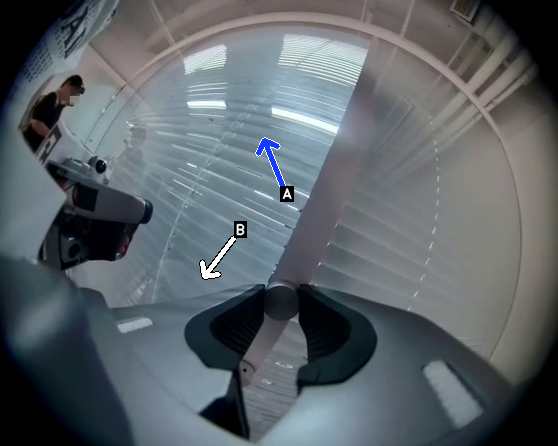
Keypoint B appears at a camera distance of 15.7 centimeters.
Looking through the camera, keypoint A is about 16.7 centimeters away.
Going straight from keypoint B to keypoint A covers 20.5 centimeters.
